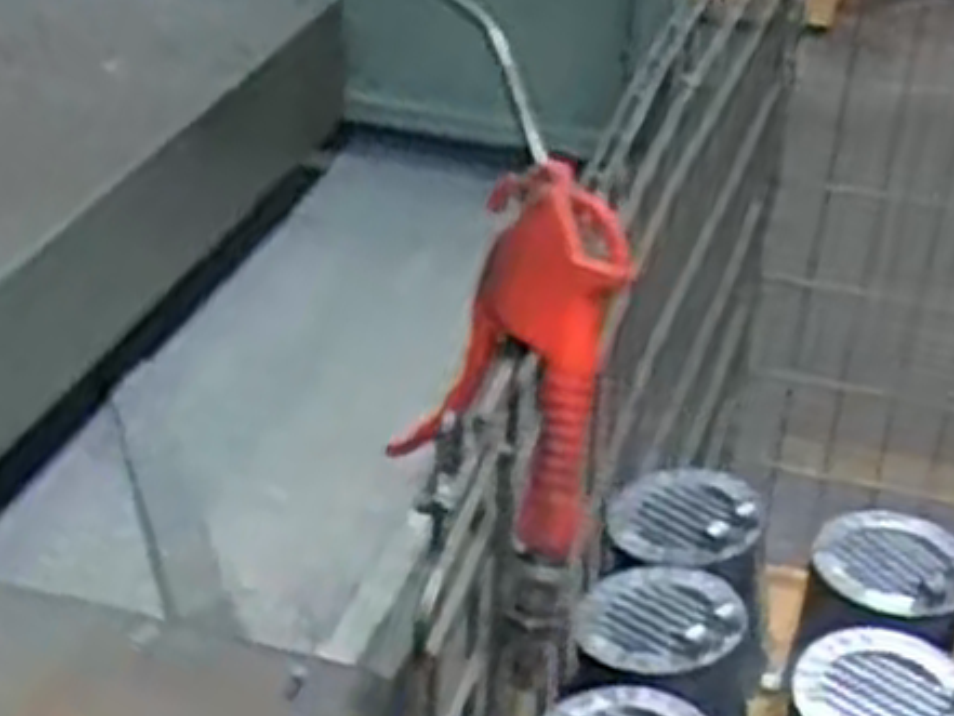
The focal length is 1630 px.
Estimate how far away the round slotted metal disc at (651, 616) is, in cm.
84.7
